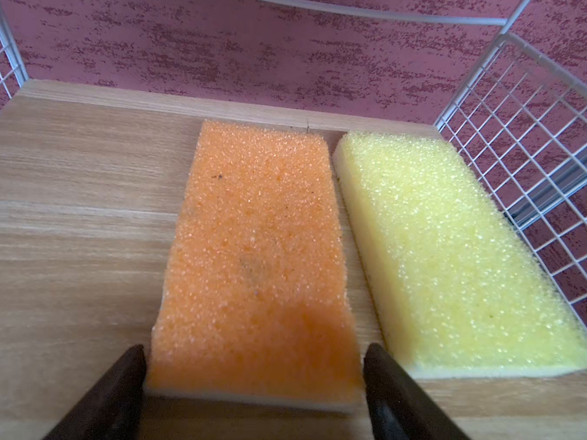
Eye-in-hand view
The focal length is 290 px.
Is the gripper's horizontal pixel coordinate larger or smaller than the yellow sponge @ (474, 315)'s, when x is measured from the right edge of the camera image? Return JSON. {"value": "larger"}
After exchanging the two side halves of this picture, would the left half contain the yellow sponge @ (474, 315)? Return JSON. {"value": "yes"}
